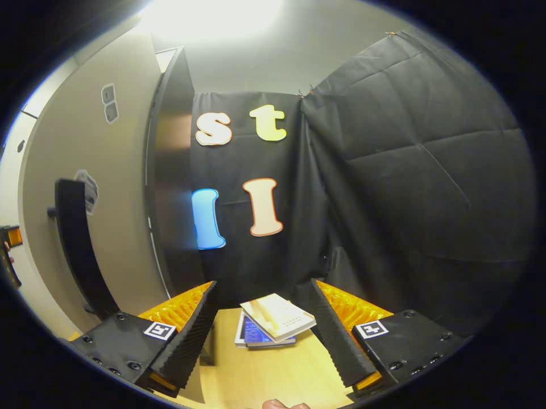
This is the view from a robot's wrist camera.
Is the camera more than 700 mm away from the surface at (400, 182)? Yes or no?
no
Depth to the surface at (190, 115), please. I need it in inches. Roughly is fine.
Roughly 21 in from the viewpoint.
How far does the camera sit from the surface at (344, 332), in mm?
Somewhere near 64 mm.
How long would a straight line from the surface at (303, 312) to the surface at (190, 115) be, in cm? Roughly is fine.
I'd say 87 cm.
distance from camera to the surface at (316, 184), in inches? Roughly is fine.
Approximately 35 in.
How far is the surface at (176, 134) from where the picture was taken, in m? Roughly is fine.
Approximately 0.38 m.
